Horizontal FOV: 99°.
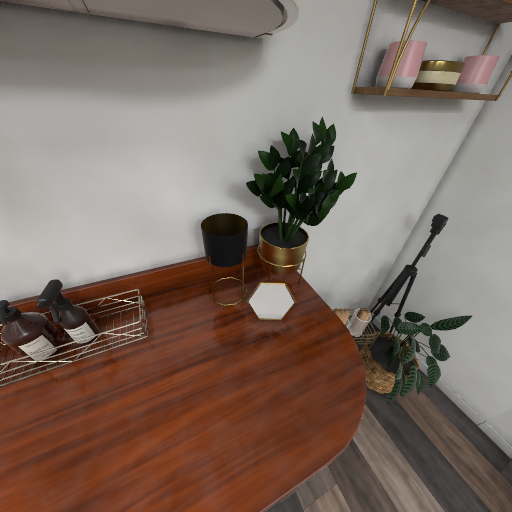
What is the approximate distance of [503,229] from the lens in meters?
0.97

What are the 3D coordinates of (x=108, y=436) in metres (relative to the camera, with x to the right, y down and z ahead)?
(-0.300, 0.367, 0.438)

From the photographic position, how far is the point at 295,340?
0.62 m

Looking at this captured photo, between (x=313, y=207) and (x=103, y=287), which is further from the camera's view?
(x=103, y=287)

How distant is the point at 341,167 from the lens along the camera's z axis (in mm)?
801

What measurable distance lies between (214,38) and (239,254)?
48.0 centimetres

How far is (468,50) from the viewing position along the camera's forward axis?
741 mm

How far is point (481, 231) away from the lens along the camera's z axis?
1.04m

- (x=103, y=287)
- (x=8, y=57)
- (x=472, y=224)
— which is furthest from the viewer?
(x=472, y=224)

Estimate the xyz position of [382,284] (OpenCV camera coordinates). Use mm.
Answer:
(946, 213, 1609)

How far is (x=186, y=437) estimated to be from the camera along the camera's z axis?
0.44 metres

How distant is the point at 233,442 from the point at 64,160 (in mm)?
691

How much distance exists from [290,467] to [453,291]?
1318 millimetres

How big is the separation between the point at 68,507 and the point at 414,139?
4.648ft

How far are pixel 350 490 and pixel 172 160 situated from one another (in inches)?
62.05

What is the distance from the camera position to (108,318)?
65.5 centimetres

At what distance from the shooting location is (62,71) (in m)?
0.39

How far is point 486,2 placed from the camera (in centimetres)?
57.0

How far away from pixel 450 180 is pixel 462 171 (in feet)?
0.19

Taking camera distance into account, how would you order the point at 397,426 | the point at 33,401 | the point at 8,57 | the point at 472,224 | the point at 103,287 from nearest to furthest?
the point at 8,57, the point at 33,401, the point at 103,287, the point at 472,224, the point at 397,426

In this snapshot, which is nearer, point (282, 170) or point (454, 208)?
point (282, 170)

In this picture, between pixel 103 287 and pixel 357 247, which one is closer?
pixel 103 287

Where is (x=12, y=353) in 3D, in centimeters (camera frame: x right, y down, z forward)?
(-63.4, 25.4, 56.1)
